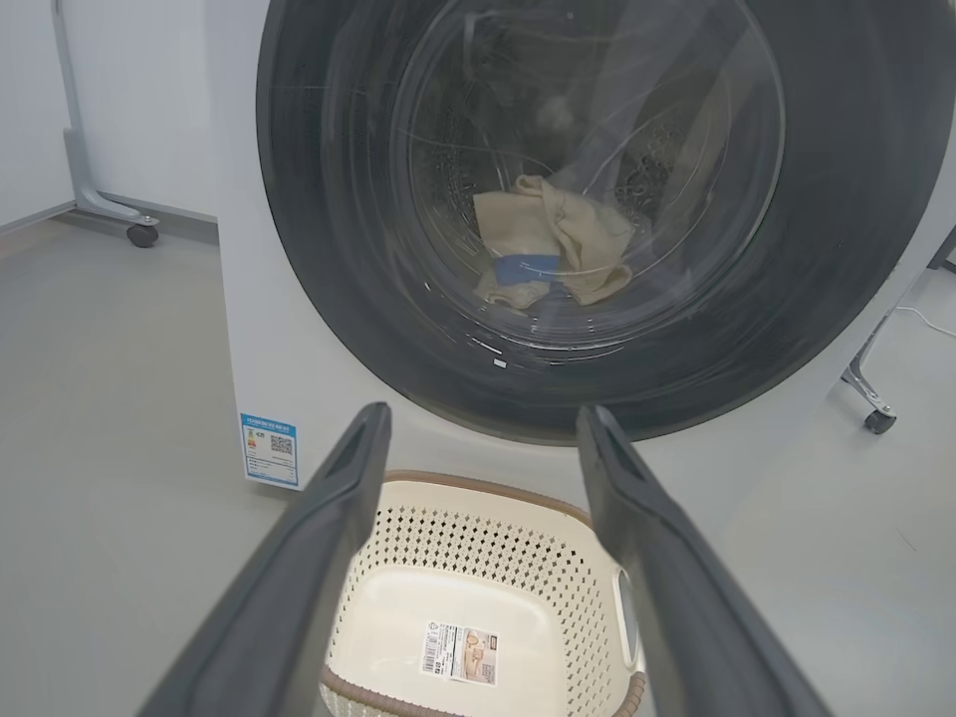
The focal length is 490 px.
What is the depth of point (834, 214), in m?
0.348
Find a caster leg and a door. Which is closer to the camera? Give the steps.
Caster leg: at (134, 228), depth: about 113.6 cm
Door: at (322, 198), depth: about 38.6 cm
Depths: 38.6 < 113.6
Answer: door
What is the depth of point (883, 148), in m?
0.315
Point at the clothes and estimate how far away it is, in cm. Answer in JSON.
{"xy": [557, 243], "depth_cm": 50.0}
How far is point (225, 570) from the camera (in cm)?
55.1
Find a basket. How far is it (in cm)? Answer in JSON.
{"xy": [483, 538], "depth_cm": 57.2}
